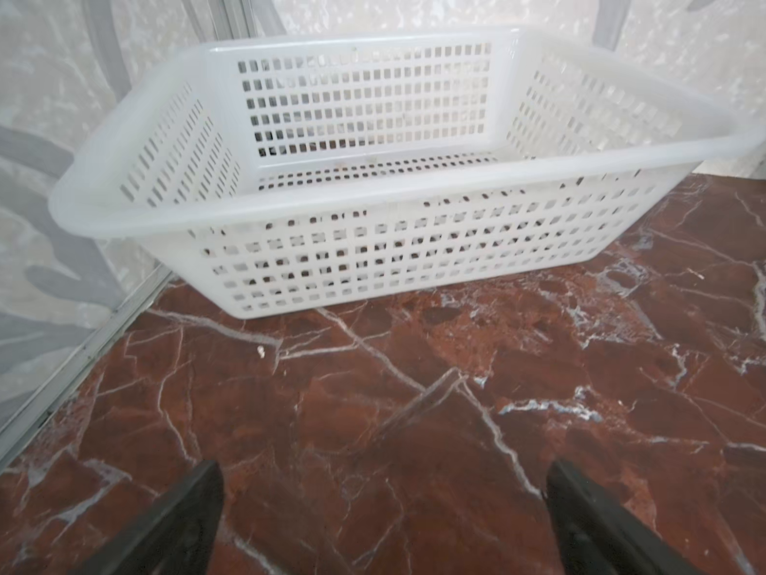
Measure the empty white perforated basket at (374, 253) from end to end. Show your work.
Actual size ≈ 33.4 cm
Edge pixels: (49, 198), (763, 127)
Size in the image = √((763 - 49)² + (198 - 127)²) = 718 px
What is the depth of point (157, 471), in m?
0.166
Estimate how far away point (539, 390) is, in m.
0.192
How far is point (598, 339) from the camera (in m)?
0.214
